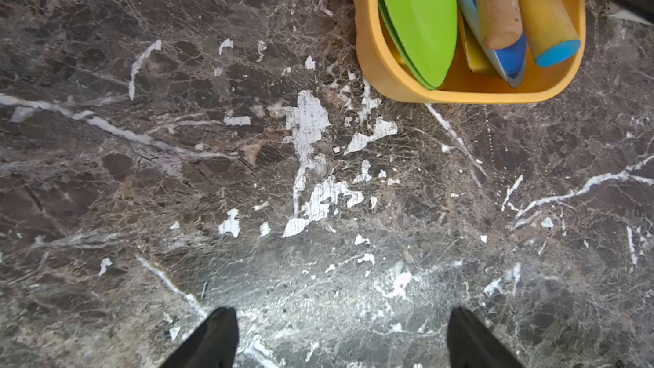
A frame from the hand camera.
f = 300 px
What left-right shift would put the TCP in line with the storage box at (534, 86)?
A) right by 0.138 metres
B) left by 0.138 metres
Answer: A
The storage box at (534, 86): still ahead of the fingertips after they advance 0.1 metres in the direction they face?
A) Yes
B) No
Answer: A
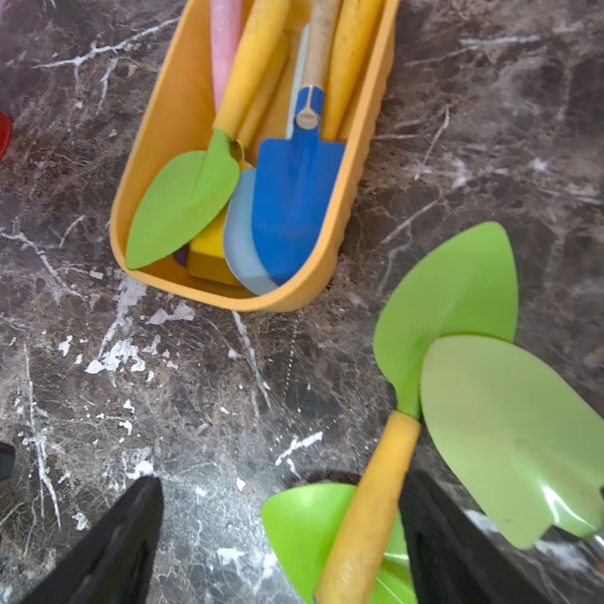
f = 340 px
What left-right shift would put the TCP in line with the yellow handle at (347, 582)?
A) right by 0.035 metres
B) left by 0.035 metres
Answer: A
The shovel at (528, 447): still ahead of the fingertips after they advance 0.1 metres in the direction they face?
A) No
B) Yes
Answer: A
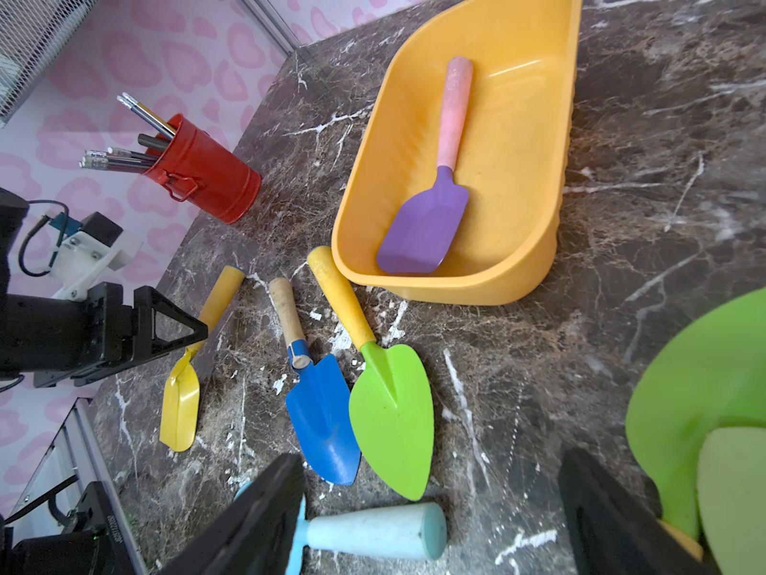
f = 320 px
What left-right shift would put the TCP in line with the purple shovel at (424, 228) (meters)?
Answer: Left by 0.003 metres
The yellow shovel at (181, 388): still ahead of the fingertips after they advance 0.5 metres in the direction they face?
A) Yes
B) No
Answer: B
